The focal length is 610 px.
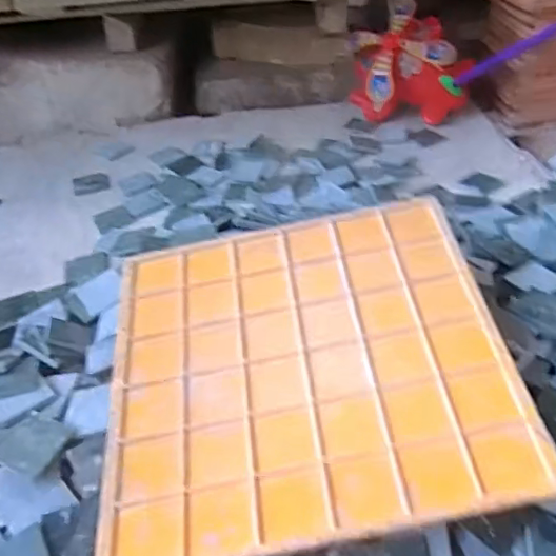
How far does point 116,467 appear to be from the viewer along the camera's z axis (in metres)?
0.50

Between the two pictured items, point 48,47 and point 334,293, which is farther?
point 48,47

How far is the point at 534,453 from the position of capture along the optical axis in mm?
423

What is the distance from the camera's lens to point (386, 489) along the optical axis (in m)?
0.43

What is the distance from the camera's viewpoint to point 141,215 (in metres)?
0.90

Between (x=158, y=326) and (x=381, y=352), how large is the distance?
215 millimetres

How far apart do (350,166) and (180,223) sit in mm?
271

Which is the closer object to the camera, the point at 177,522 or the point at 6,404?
the point at 177,522

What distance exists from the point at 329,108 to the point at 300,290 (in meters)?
0.66

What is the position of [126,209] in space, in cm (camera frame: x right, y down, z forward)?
(-22.3, -10.3, 91.9)

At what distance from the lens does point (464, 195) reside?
83.3 centimetres

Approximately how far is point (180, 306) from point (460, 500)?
31.4 centimetres

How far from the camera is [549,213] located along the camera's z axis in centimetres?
77.1

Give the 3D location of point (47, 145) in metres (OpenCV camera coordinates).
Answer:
(-0.415, -0.241, 1.132)

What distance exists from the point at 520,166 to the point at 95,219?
2.109 ft

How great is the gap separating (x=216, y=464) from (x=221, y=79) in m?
0.89

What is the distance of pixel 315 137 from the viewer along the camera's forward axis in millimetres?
1019

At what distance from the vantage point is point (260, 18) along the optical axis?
1189 mm

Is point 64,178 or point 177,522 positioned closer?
point 177,522

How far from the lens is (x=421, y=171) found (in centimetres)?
90.4

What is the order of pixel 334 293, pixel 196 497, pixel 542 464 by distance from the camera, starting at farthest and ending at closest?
1. pixel 334 293
2. pixel 196 497
3. pixel 542 464

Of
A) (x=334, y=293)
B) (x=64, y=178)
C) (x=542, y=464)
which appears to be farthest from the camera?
(x=64, y=178)

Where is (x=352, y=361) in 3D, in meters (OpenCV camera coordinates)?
(0.064, 0.071, 0.515)
